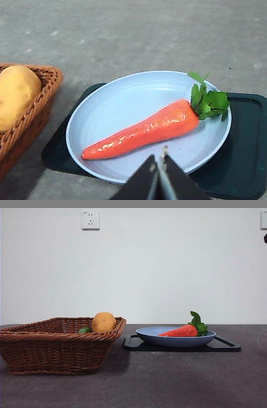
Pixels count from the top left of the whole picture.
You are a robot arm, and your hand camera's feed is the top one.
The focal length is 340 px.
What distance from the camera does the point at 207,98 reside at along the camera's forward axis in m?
0.40

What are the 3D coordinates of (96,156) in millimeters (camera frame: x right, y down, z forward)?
(-41, 63, 386)

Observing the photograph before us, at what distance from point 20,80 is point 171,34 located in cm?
29.7

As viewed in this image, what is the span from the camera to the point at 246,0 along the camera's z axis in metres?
0.67

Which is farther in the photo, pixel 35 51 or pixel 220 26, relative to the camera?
pixel 35 51

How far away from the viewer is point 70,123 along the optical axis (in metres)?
0.42

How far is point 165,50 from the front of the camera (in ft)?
1.90

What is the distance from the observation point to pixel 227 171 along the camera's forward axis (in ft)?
1.18

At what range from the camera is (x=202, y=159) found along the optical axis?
343mm

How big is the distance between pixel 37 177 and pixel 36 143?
0.06 m

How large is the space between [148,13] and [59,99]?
293mm

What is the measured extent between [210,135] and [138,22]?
35.4 cm

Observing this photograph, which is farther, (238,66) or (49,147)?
(238,66)

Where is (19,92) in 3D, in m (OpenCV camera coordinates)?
(-0.137, -0.010, 0.423)

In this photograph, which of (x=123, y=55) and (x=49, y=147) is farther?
(x=123, y=55)

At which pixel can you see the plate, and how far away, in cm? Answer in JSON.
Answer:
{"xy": [115, 104], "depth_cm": 46.7}

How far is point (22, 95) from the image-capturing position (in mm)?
421

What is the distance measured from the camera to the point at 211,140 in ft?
1.27
